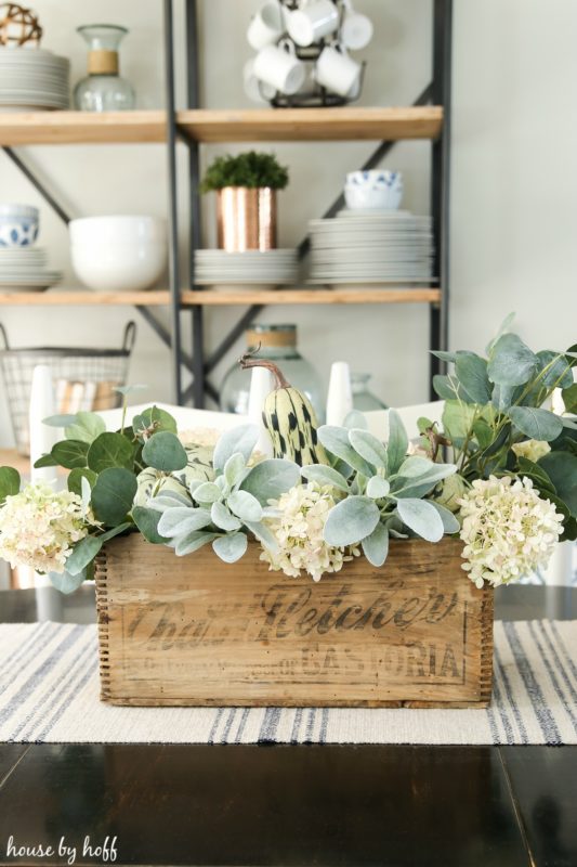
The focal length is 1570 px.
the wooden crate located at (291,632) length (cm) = 54.1
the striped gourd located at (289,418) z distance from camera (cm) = 221.1
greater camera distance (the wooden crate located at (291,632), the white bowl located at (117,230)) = white bowl
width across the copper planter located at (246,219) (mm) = 160
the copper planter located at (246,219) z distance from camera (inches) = 156.9
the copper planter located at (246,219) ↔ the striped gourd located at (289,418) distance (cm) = 185.4
